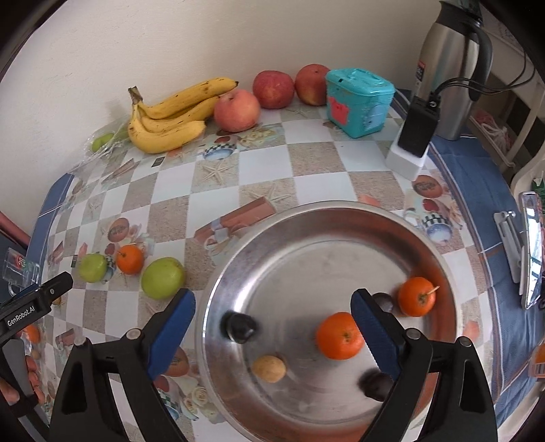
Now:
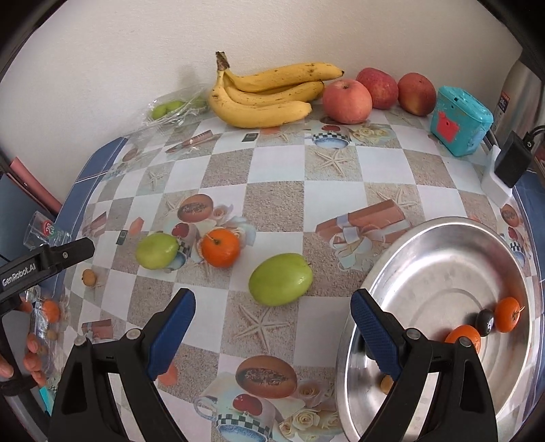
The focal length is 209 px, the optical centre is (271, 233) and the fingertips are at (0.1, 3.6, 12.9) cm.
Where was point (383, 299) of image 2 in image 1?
[245, 290]
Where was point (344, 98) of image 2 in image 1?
[227, 110]
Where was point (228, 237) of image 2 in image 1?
[131, 250]
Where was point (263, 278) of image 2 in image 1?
[146, 279]
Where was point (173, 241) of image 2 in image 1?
[102, 259]
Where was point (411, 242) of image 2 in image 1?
[262, 236]
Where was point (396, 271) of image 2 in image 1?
[255, 264]
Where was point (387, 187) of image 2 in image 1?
[261, 185]
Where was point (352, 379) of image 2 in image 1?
[218, 362]
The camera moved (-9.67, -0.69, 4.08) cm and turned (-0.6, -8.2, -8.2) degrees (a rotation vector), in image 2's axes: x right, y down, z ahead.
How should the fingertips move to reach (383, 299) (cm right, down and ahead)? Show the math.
Same point in image 1: (245, 290)
Lens distortion: too large to triangulate
Depth by eye ≈ 14.9 cm
Right of the camera ≈ 9.2 cm
Down from the camera ≈ 5.4 cm
From the fingertips = (right, down, depth) − fingertips = (9.2, 5.4, 14.9) − (0.1, 3.6, 12.9) = (9.1, 1.8, 2.0) cm
Would the fingertips close on that exact spot? no
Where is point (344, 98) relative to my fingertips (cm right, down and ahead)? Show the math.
Same point in image 1: (227, 110)
Lens distortion: too large to triangulate
Depth by eye ≈ 22.2 cm
Right of the camera ≈ 9.7 cm
Down from the camera ≈ -18.0 cm
From the fingertips = (right, down, depth) − fingertips = (9.7, -18.0, 22.2) − (0.1, 3.6, 12.9) = (9.6, -21.6, 9.3) cm
Would the fingertips close on that exact spot? no
